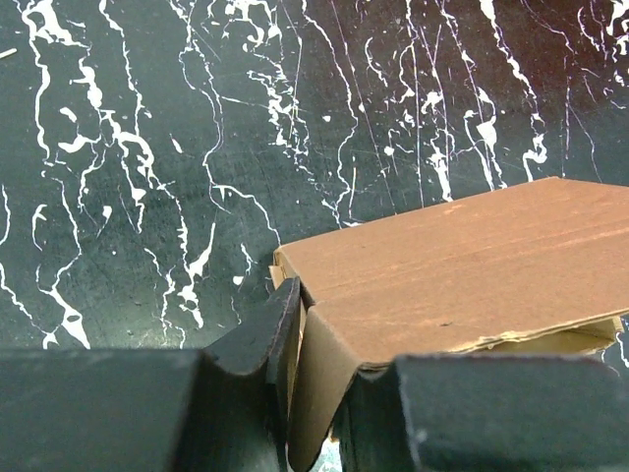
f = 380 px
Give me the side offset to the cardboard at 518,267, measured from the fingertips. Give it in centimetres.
7.1 right
